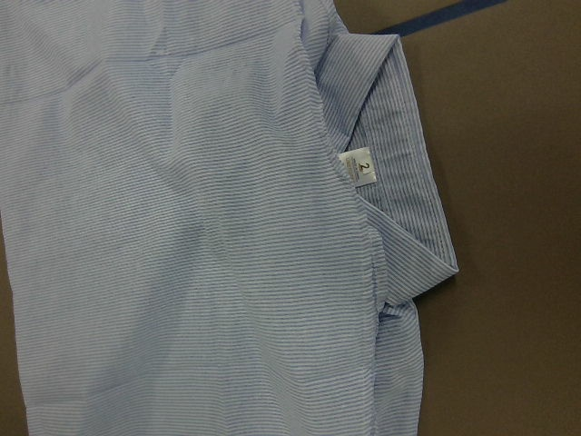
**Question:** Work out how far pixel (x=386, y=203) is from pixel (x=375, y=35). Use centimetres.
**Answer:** Close to 11.6 cm.

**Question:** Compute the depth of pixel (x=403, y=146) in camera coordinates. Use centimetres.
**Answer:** 28.6 cm from the camera.

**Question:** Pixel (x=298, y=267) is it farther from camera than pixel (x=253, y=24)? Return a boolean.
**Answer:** false

